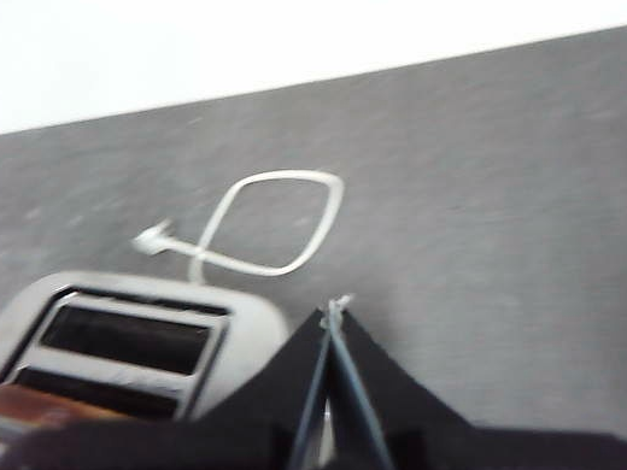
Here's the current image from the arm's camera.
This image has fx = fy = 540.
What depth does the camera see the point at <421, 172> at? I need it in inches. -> 26.3 inches from the camera.
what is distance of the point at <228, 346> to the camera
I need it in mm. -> The point at <228, 346> sits about 381 millimetres away.
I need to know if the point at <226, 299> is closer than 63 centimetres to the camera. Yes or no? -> yes
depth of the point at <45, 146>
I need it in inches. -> It's roughly 35.5 inches from the lens.
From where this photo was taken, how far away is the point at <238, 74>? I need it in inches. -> It's about 32.9 inches away.
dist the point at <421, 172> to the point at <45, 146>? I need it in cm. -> Roughly 61.6 centimetres in a straight line.
